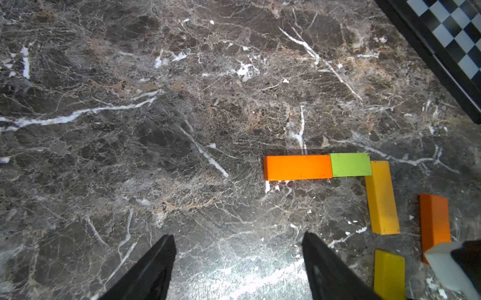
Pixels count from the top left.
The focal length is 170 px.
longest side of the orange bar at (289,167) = 3.6 inches
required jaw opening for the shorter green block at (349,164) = 1.2 inches
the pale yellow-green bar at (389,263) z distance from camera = 8.4 inches
